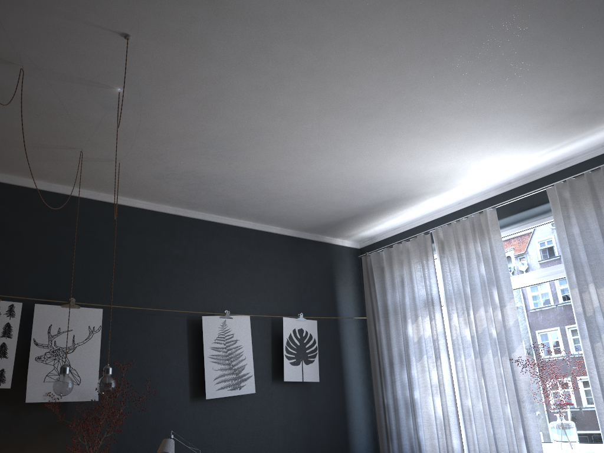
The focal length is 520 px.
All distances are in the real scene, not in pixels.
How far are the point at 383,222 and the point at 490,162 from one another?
55.6 inches

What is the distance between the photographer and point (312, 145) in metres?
3.62

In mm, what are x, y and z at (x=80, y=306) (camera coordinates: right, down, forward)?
(-1625, 525, 3836)

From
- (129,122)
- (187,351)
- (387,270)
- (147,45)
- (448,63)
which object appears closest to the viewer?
(147,45)

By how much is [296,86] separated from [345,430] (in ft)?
11.2

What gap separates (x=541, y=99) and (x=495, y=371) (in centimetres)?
213

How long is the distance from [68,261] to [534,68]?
337 centimetres

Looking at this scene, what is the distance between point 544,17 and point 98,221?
332 cm

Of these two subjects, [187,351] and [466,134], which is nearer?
[466,134]

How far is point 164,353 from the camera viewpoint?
4.12 m

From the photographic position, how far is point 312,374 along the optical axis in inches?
190

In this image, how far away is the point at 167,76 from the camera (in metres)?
2.80

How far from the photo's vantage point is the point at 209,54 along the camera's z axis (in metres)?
2.65

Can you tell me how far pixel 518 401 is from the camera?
391cm

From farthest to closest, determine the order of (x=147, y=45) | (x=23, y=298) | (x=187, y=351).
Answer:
(x=187, y=351), (x=23, y=298), (x=147, y=45)

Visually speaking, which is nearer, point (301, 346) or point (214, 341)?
point (214, 341)

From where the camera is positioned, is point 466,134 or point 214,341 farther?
point 214,341

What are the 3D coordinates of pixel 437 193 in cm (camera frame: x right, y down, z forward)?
(119, -37, 458)

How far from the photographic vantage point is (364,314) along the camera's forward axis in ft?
18.4

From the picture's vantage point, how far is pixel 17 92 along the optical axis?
9.36 ft

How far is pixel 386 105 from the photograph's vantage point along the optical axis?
3.20m

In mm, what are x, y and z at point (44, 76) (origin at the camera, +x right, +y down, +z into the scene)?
(-1348, -827, 2738)

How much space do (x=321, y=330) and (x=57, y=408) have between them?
8.20ft
